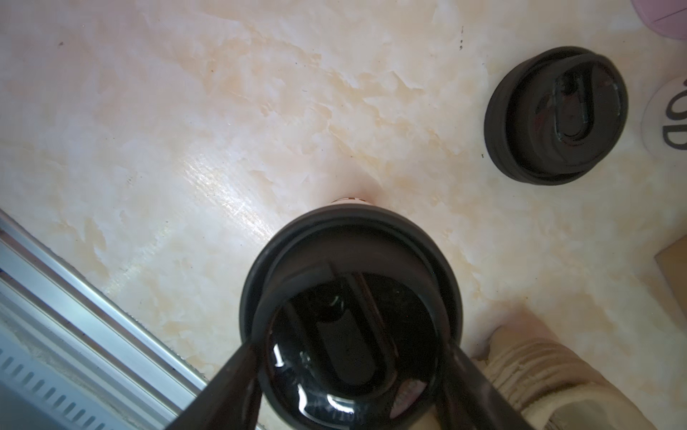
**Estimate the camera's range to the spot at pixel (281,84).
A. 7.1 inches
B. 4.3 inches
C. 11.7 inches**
A. 7.1 inches

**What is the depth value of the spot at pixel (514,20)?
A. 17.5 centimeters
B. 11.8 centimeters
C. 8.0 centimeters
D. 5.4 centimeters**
A. 17.5 centimeters

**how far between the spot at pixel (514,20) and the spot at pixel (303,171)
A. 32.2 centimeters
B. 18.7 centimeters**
B. 18.7 centimeters

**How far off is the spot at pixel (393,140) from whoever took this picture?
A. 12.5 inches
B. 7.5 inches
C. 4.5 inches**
B. 7.5 inches

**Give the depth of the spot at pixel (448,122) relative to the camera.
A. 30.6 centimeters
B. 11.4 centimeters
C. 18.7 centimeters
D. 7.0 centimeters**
C. 18.7 centimeters

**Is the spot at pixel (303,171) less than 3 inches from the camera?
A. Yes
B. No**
B. No

